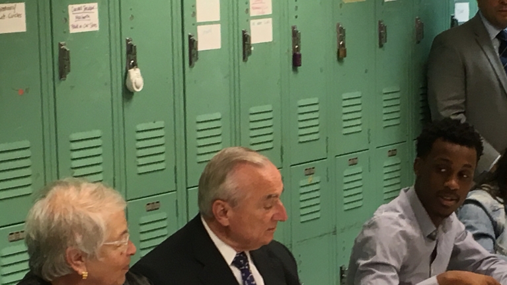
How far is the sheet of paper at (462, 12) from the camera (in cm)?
603.1
